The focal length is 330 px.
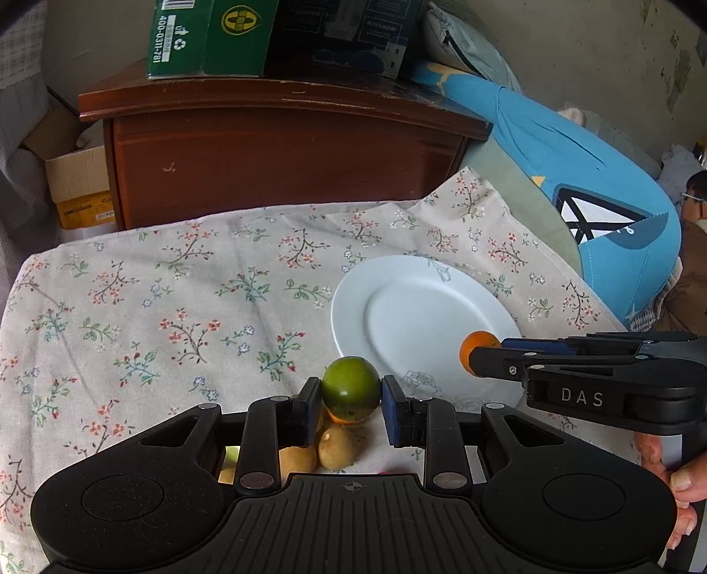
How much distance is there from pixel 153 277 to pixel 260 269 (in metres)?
0.108

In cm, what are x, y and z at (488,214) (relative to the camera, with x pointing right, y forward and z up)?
(17.7, 40.0, 12.0)

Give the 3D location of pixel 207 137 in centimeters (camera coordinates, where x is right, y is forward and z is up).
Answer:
(-14.9, 27.9, 17.0)

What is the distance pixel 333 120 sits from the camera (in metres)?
0.318

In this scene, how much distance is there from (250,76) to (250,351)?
0.816ft

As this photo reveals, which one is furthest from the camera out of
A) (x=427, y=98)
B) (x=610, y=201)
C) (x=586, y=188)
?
(x=427, y=98)

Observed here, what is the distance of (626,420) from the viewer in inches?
3.33

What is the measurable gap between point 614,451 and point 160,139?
0.581 m

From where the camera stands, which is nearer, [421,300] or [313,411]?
[313,411]

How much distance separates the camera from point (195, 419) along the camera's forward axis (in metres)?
0.086

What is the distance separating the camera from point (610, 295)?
272 millimetres

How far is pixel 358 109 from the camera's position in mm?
304

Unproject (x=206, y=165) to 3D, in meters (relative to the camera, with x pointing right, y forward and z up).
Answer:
(-0.158, 0.304, 0.149)

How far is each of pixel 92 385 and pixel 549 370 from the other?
0.296m

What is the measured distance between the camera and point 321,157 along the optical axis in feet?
1.160

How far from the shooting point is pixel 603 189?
0.850 feet

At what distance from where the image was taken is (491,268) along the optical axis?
1.354 feet

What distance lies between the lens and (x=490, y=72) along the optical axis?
1.302 ft

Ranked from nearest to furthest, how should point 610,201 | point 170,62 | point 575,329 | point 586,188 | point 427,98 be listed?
1. point 170,62
2. point 610,201
3. point 586,188
4. point 575,329
5. point 427,98

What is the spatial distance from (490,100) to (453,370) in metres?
0.370

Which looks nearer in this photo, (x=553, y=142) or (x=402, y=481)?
(x=402, y=481)

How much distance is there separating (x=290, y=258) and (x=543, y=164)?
1.036 feet

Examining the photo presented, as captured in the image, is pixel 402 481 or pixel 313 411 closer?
pixel 402 481
